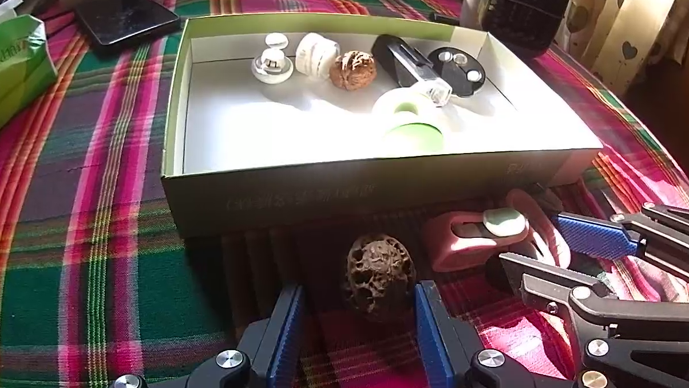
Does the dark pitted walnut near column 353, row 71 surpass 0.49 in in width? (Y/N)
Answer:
Y
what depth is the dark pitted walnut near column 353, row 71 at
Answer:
about 203 mm
